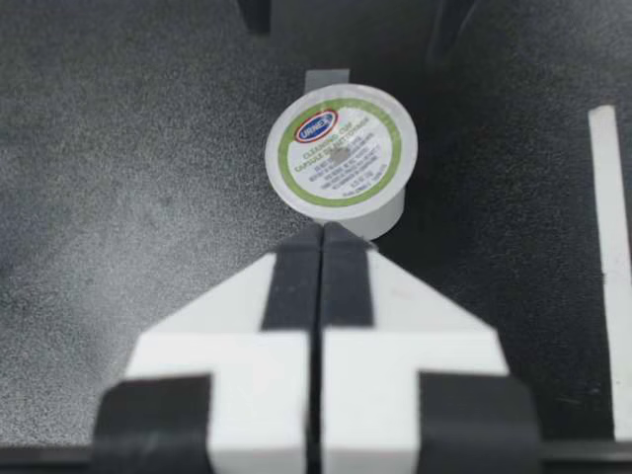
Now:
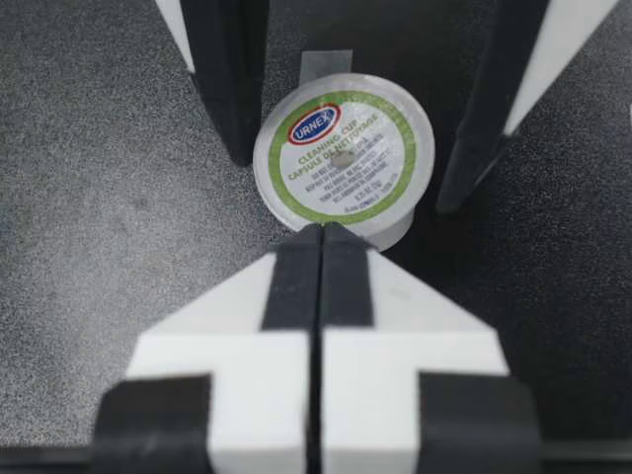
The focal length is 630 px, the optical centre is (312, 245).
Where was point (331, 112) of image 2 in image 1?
[330, 116]
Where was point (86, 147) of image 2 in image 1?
[118, 155]
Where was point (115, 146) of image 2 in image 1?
[143, 153]
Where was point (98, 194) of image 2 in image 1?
[129, 194]
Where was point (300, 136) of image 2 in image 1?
[304, 136]
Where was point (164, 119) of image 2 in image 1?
[187, 130]
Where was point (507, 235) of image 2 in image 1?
[484, 222]
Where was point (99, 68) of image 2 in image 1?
[129, 87]
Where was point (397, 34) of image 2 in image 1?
[388, 55]
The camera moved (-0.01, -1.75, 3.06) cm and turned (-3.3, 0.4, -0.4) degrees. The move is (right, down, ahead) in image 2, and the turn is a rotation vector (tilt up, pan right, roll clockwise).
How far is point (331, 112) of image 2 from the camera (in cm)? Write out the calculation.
In image 1: (330, 116)
Lens distortion: small
With the camera's turn undone = (330, 116) rotated by (3.3, -0.4, 0.4) degrees = (327, 78)
Disparity in y = 78 - 112 = -34 px
Pixels from centre = 78 - 245 = -167 px
Depth = (focal length · move down - pixels from centre · move ahead) / disparity = (630 · (-1.75) - (-167) · 3.06) / (-34) = (-1102.5 - (-511.02)) / (-34) = -591.48 / (-34) = 17.4 cm
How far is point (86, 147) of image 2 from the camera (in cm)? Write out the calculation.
In image 1: (118, 155)
Lens distortion: small
With the camera's turn undone = (118, 155) rotated by (3.3, -0.4, 0.4) degrees = (112, 116)
Disparity in y = 116 - 147 = -31 px
Pixels from centre = 116 - 245 = -129 px
Depth = (focal length · move down - pixels from centre · move ahead) / disparity = (630 · (-1.75) - (-129) · 3.06) / (-31) = (-1102.5 - (-394.74)) / (-31) = -707.76 / (-31) = 22.8 cm
